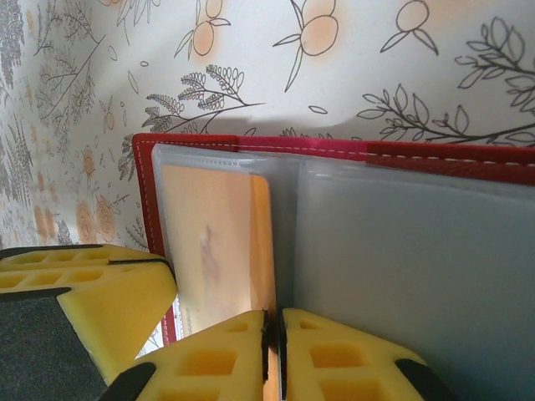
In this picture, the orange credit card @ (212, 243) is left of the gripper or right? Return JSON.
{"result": "left"}

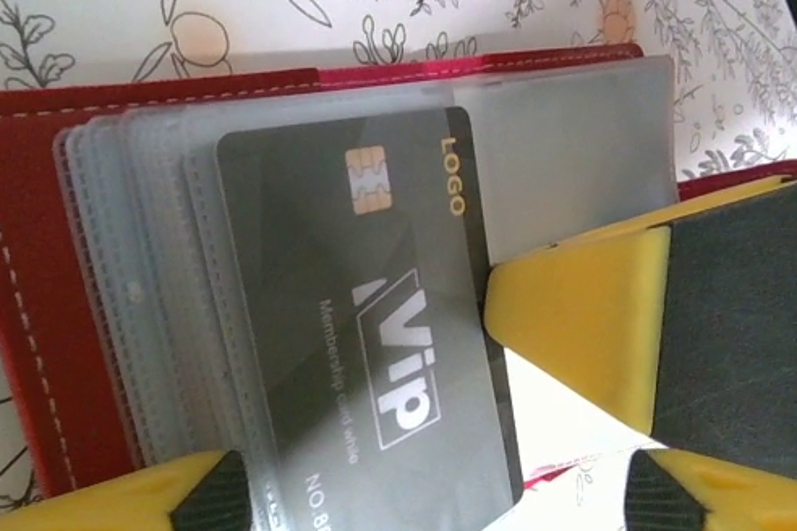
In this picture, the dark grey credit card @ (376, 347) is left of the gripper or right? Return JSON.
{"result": "left"}

